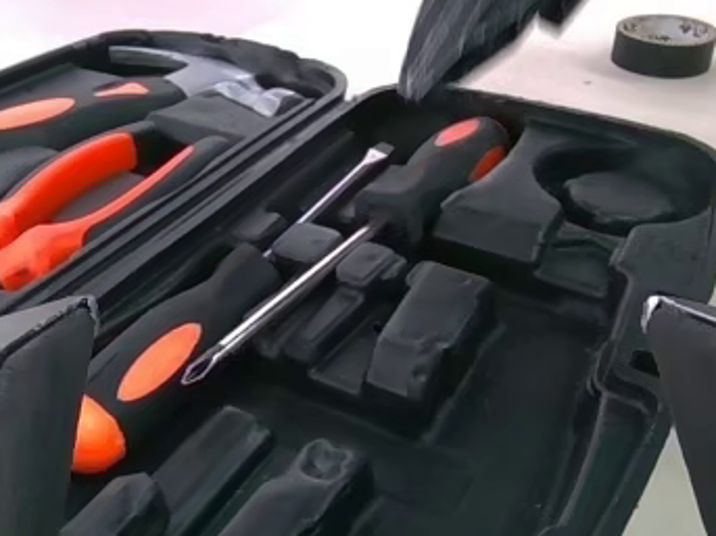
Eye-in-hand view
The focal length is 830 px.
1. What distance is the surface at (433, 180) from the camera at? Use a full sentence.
The surface at (433, 180) lies at roughly 28.1 cm from the camera.
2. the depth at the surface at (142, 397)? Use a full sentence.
The distance from the camera to the surface at (142, 397) is 19.5 cm.
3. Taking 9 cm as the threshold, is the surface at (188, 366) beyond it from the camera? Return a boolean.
true
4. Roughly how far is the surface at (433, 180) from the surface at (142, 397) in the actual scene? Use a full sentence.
As the crow flies, the surface at (433, 180) to the surface at (142, 397) is 12.9 cm.
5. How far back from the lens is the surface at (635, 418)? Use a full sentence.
The distance from the camera to the surface at (635, 418) is 18.8 cm.
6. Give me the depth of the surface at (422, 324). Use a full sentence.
Looking through the camera, the surface at (422, 324) is about 22.0 cm away.
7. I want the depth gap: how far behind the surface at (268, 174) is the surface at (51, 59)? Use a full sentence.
The depth of the surface at (51, 59) minus the depth of the surface at (268, 174) comes out to 8.7 cm.
